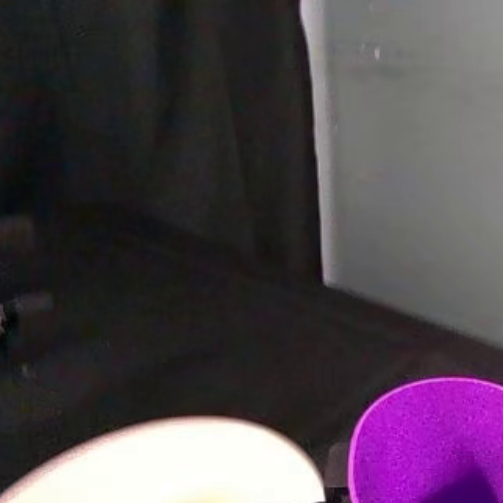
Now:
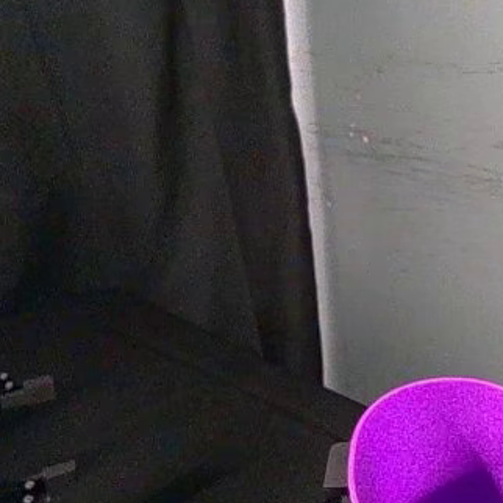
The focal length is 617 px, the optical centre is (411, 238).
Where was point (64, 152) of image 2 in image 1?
[58, 49]
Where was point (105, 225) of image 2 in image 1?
[99, 135]
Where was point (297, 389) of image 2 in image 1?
[299, 286]
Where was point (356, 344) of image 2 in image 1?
[361, 281]
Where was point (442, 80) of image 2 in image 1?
out of view
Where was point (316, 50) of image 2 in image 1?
out of view
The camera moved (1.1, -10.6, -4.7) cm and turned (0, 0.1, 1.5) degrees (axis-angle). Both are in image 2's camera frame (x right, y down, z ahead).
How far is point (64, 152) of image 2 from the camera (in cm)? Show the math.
Match in image 1: (58, 49)
Lens distortion: small
Corrected for the turn = (58, 49) rotated by (0, -0.1, -1.5) degrees = (52, 58)
Shift in y = 58 - 152 = -94 px
Pixels from centre = 58 - 238 = -180 px
Depth = (focal length * move down - pixels from centre * move ahead) / shift = (617 * (-10.6) - (-180) * (-4.7)) / (-94) = (-6540.2 - 846) / (-94) = -7386.2 / (-94) = 78.6 cm
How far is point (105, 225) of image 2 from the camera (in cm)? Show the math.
Match in image 1: (99, 135)
Lens distortion: small
Corrected for the turn = (99, 135) rotated by (0, -0.1, -1.5) degrees = (95, 143)
Shift in y = 143 - 225 = -82 px
Pixels from centre = 143 - 238 = -95 px
Depth = (focal length * move down - pixels from centre * move ahead) / shift = (617 * (-10.6) - (-95) * (-4.7)) / (-82) = (-6540.2 - 446.5) / (-82) = -6986.7 / (-82) = 85.2 cm
